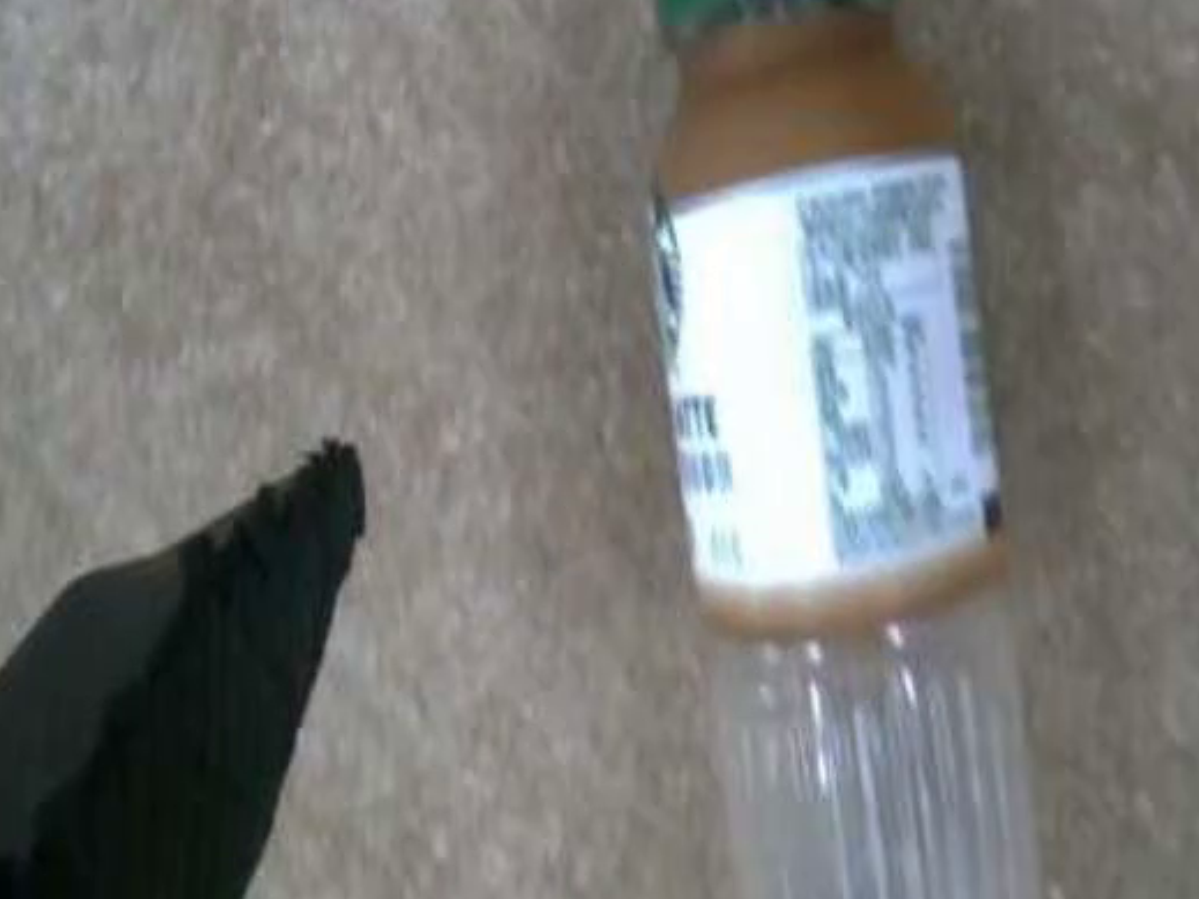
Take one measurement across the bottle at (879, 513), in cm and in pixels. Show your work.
True size ≈ 5.3 cm
Endpoints: (691, 536), (999, 500)
Size in pixels = √((999 - 691)² + (536 - 500)²) = 310 px
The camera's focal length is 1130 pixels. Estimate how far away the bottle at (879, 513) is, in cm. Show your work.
Depth = focal length × true size / size in pixels = 1130 × 5.3 / 310 = 19.3 cm
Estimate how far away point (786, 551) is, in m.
0.183
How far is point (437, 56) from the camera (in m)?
0.228
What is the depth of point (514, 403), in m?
0.232
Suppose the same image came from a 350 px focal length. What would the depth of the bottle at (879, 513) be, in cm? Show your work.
Depth = focal length × true size / size in pixels = 350 × 5.3 / 310 = 6.0 cm
